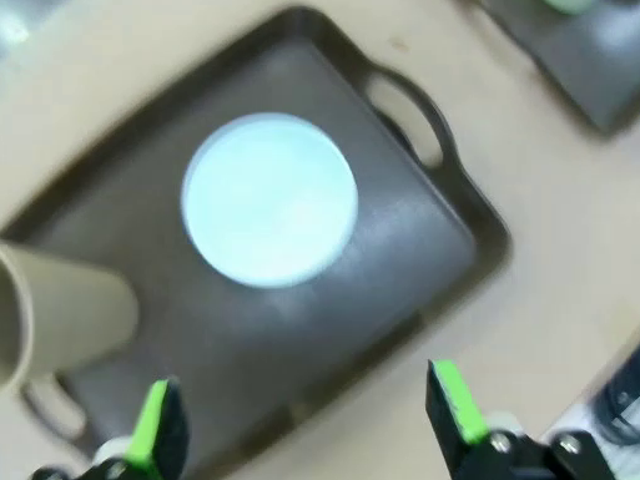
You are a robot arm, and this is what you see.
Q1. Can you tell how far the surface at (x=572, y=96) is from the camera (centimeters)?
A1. 35.0 centimeters

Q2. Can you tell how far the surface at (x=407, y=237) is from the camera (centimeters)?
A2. 34.9 centimeters

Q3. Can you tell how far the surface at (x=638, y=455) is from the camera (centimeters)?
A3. 47.0 centimeters

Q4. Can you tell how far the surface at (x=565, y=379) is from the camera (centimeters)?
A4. 34.2 centimeters

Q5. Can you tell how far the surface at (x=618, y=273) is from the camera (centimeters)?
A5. 34.8 centimeters

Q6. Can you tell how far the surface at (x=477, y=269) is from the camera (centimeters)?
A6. 33.5 centimeters

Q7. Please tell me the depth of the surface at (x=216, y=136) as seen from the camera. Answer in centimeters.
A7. 35.6 centimeters

